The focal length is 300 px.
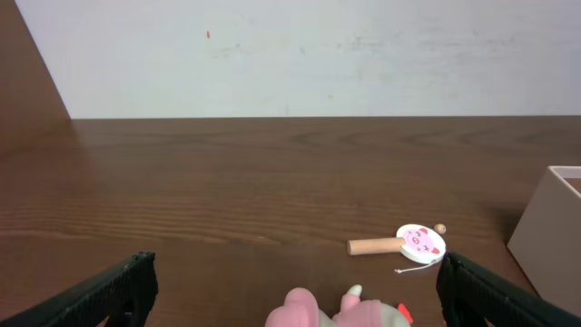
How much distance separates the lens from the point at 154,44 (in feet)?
1.825

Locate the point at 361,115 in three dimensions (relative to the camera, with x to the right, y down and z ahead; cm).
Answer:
(14.0, -9.9, 60.0)

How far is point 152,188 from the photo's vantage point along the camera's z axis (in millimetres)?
421

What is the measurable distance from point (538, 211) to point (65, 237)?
498mm

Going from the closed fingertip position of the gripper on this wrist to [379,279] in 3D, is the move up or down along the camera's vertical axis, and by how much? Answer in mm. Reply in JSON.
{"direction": "down", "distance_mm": 76}

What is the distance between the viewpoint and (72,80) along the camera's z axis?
60.7cm

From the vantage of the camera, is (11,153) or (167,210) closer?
(167,210)

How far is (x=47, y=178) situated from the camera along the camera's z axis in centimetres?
45.3

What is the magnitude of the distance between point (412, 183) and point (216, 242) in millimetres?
270

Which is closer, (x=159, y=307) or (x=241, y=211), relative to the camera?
(x=159, y=307)

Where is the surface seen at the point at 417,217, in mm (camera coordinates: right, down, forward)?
(148, 63, 351)

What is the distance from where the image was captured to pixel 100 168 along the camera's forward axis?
0.473 meters

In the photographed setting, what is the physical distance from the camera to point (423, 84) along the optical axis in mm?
560

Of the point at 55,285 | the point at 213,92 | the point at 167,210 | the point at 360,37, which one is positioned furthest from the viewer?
the point at 213,92

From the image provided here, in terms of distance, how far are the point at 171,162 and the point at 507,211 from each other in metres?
0.480

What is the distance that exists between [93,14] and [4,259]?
44.2 cm

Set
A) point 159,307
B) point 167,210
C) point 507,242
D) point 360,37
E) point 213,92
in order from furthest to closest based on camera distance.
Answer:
point 213,92
point 360,37
point 167,210
point 507,242
point 159,307

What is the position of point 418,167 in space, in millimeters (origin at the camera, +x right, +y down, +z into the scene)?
(188, 5, 442)

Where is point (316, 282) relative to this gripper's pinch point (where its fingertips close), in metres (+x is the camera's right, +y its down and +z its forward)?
(0.023, 0.079, 0.186)

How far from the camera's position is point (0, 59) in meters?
0.521

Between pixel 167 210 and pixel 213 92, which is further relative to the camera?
pixel 213 92

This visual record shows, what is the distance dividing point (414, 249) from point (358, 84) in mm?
362

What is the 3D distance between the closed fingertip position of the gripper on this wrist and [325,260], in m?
0.220

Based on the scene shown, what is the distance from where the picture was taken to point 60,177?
45.4 cm

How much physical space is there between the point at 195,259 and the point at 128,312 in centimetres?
23.9

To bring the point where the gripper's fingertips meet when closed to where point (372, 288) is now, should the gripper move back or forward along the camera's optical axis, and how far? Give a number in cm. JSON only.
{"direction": "forward", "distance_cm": 17.8}

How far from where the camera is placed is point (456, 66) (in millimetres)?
539
